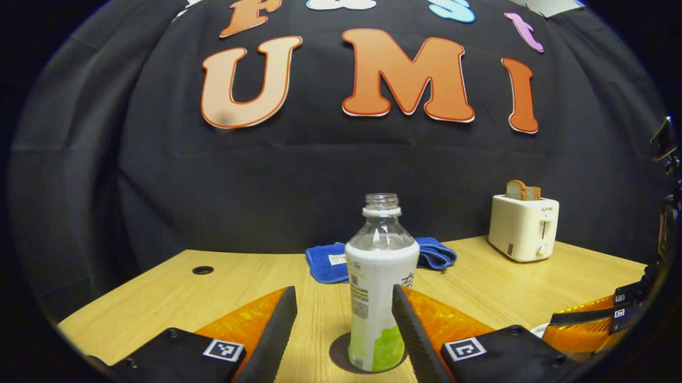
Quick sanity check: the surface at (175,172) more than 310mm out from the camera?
yes
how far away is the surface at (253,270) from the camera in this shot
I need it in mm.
438mm
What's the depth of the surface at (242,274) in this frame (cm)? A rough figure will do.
41cm
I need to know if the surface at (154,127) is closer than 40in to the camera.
yes
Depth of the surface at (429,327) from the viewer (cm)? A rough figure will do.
8cm
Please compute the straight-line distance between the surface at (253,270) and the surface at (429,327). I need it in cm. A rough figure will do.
44cm
